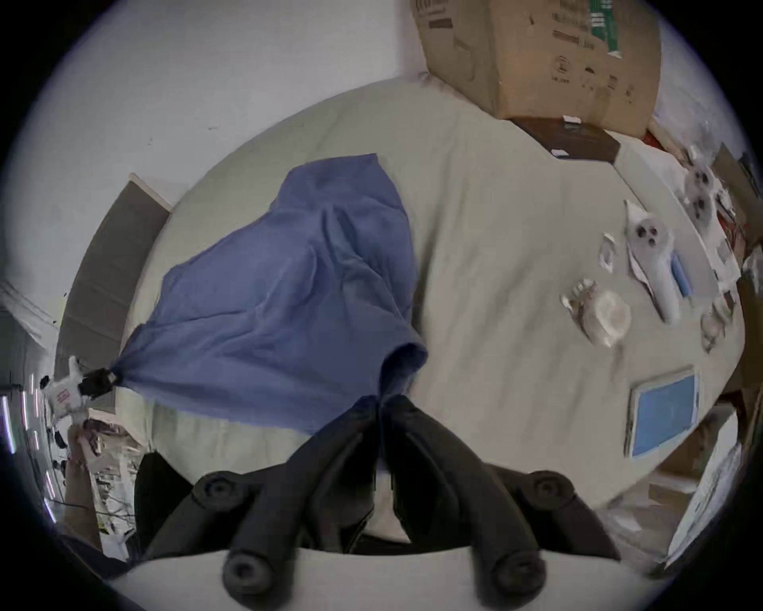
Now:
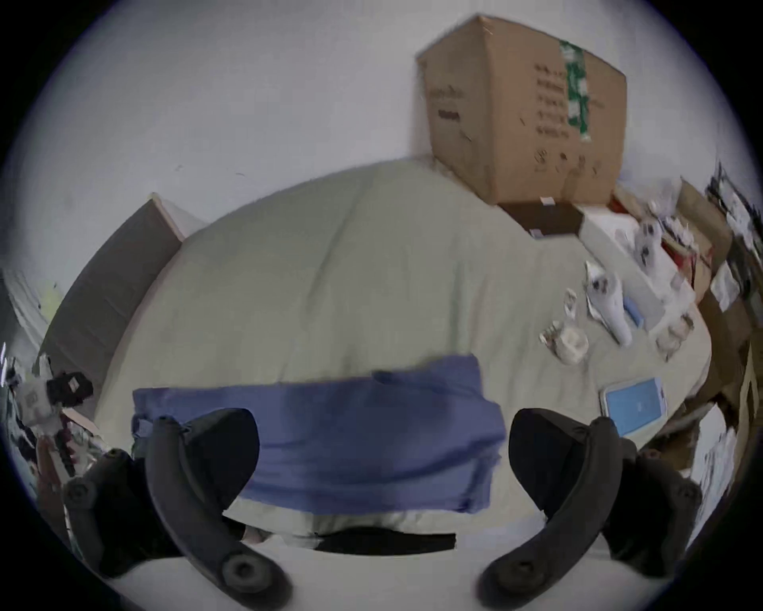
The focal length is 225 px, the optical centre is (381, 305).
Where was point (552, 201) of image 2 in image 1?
[578, 120]
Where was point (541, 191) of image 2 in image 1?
[562, 109]
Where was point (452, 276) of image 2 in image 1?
[438, 206]
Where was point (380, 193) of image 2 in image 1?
[360, 115]
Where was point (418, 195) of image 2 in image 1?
[405, 112]
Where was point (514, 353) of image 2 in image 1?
[521, 325]
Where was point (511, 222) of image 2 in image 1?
[525, 137]
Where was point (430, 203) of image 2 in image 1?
[419, 119]
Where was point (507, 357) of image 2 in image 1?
[511, 332]
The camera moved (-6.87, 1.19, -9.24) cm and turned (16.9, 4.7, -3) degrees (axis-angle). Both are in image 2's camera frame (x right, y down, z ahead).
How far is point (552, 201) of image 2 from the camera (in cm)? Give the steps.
In image 1: (578, 120)
Lens distortion: too large to triangulate
Estimated depth ≈ 47.8 cm
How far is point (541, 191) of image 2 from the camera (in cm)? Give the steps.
In image 1: (562, 109)
Lens distortion: too large to triangulate
Estimated depth ≈ 46.8 cm
